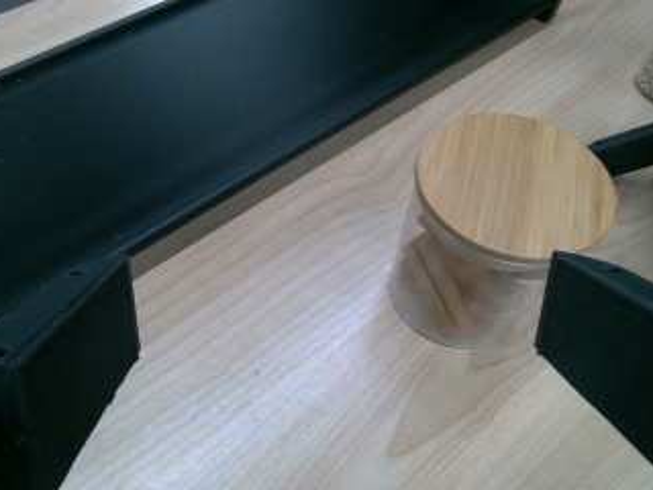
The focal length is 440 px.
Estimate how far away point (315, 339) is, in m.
0.195
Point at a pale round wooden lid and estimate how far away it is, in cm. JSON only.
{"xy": [517, 188], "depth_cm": 13.8}
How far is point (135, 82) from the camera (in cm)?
29.0
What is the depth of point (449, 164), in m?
0.144
